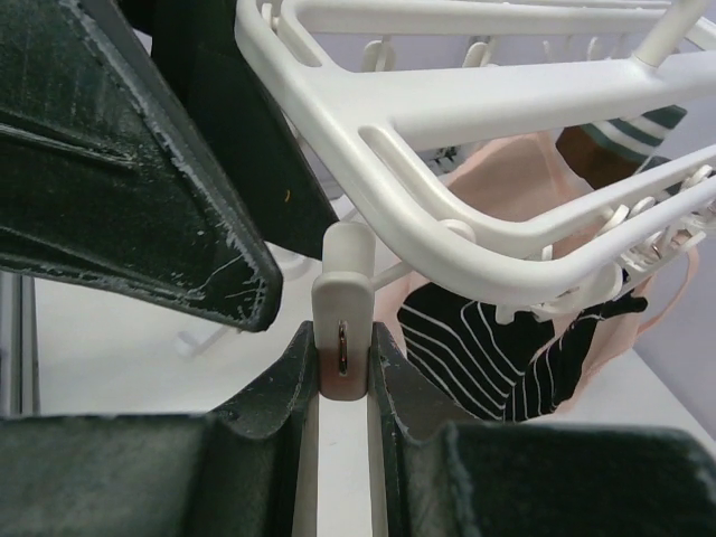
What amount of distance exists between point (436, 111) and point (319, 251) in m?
0.055

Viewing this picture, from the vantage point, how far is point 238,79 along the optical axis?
131 mm

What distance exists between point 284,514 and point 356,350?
2.19 inches

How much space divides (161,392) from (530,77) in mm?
478

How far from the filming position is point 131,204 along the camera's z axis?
0.240 feet

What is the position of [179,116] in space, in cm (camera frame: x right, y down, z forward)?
(-3.0, -2.6, 7.3)

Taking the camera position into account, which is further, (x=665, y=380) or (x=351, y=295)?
(x=665, y=380)

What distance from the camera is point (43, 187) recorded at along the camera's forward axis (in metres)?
0.074

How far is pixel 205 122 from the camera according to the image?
0.448ft

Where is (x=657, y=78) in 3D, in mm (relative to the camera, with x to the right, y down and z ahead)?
(131, -85, 190)

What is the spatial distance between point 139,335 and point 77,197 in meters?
0.507

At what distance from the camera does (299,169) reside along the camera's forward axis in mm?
136

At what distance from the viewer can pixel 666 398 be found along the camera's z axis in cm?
55.6

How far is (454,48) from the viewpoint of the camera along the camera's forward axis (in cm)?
69.7

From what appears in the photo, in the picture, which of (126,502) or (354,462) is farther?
(354,462)

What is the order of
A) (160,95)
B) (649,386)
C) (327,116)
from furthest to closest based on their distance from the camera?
(649,386)
(327,116)
(160,95)

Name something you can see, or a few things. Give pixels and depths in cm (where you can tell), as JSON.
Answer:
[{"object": "pink sock", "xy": [526, 179]}, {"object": "white clip", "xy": [341, 301], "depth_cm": 10.7}]

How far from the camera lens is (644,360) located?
59.2 centimetres
